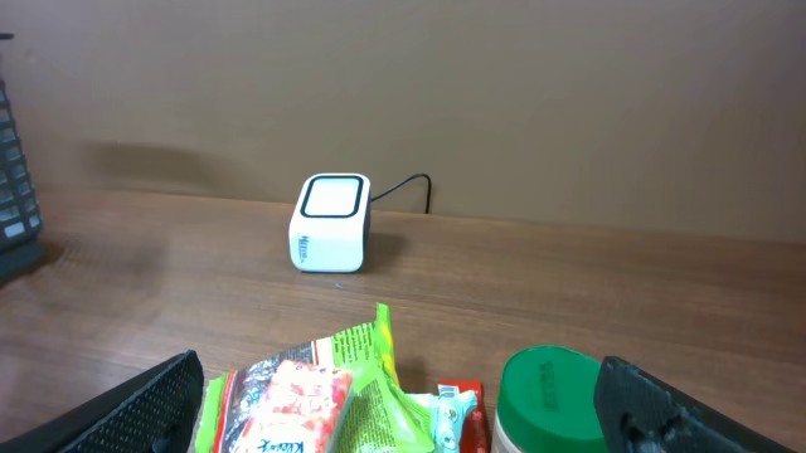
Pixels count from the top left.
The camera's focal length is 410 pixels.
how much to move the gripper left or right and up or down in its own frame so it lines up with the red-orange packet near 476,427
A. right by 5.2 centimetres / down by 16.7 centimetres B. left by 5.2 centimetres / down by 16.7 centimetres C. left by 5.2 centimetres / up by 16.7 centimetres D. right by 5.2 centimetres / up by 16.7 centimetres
A. right by 5.2 centimetres / down by 16.7 centimetres
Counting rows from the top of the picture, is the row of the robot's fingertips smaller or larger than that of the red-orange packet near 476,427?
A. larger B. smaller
B. smaller
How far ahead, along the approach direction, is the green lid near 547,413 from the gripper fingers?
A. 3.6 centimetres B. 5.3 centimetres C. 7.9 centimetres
C. 7.9 centimetres
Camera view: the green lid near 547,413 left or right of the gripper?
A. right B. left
A. right
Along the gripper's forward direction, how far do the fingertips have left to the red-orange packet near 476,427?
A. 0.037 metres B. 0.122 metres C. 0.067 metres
B. 0.122 metres
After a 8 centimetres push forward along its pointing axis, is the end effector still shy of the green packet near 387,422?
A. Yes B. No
A. Yes
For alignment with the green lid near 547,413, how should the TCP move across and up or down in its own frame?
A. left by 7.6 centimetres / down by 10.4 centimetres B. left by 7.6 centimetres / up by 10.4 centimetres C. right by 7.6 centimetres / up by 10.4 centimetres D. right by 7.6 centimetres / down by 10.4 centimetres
D. right by 7.6 centimetres / down by 10.4 centimetres
